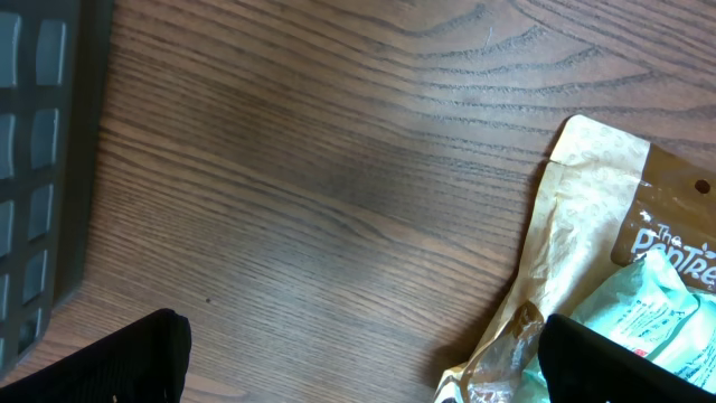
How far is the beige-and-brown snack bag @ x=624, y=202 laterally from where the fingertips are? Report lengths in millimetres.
right by 139
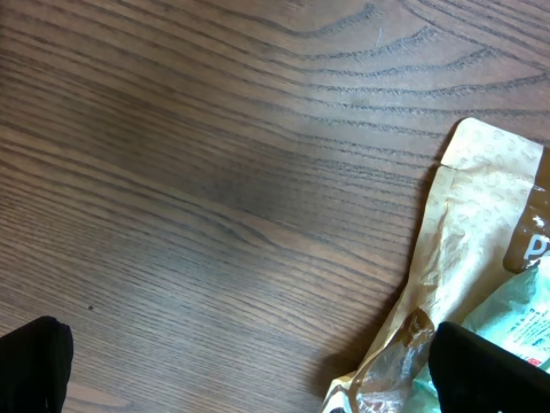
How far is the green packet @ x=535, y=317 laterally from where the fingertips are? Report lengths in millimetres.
right by 126
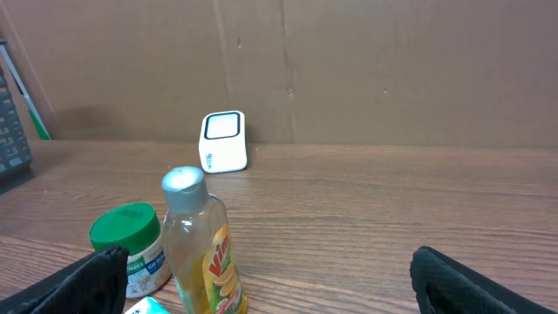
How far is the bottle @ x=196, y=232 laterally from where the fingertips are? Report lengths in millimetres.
left by 60
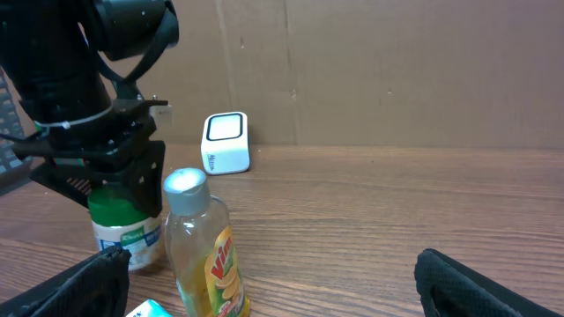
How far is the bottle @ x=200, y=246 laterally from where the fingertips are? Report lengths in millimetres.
left by 60
